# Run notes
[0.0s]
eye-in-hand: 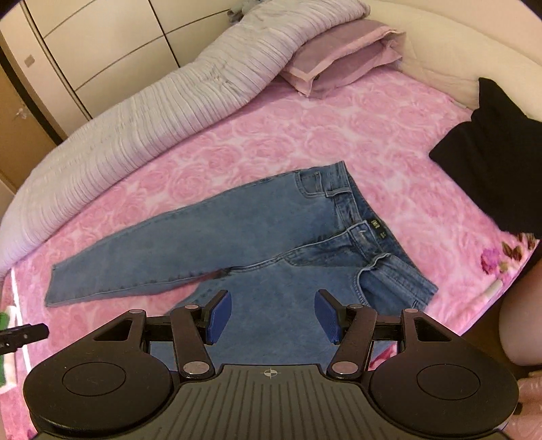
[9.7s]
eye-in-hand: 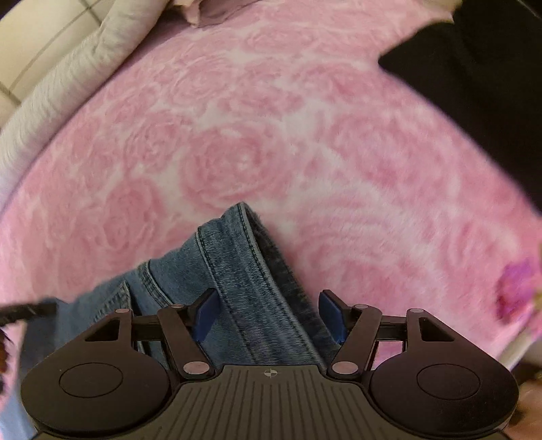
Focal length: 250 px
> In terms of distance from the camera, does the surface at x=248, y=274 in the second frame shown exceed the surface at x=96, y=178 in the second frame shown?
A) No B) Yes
A
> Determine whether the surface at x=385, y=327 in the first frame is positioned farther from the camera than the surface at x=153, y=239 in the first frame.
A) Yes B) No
B
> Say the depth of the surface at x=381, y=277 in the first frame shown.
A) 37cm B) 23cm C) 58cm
A
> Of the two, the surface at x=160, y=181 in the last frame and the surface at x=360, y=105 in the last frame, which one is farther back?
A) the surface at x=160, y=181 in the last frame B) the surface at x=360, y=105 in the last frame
A
